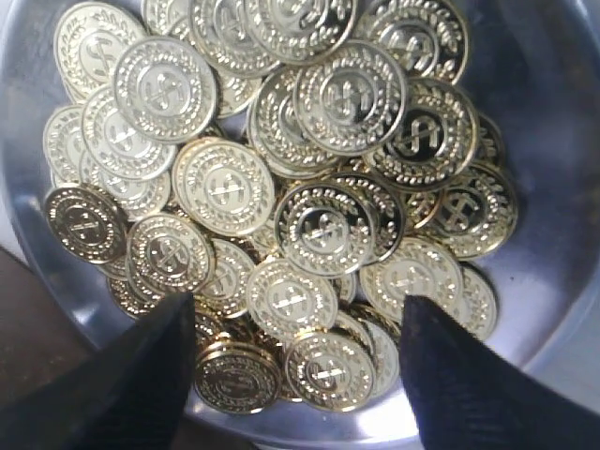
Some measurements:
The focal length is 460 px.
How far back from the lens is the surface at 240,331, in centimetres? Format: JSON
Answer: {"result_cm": 17.7}
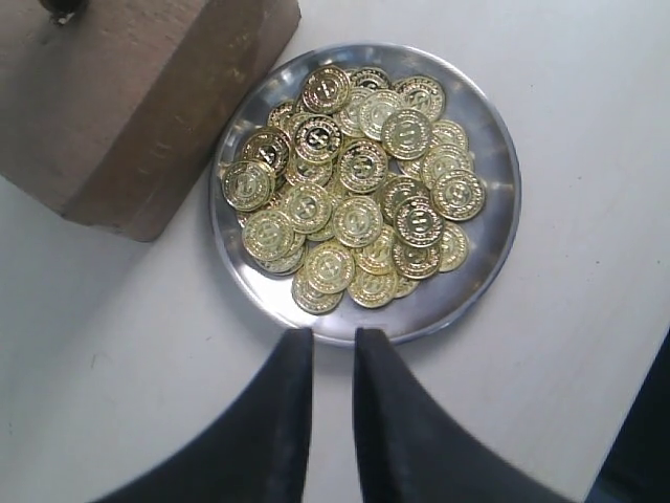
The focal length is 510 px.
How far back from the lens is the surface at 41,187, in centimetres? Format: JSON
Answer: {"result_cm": 26.1}
